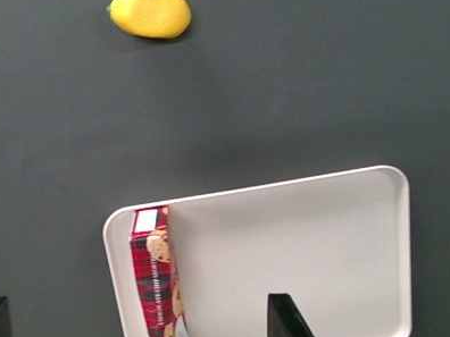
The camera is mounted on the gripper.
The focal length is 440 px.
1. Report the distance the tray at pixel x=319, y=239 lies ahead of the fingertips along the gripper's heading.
0.377 metres along the approach axis.
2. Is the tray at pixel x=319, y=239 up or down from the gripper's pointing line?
Go down.
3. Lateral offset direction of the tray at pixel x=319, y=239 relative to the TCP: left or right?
Confirmed: right.
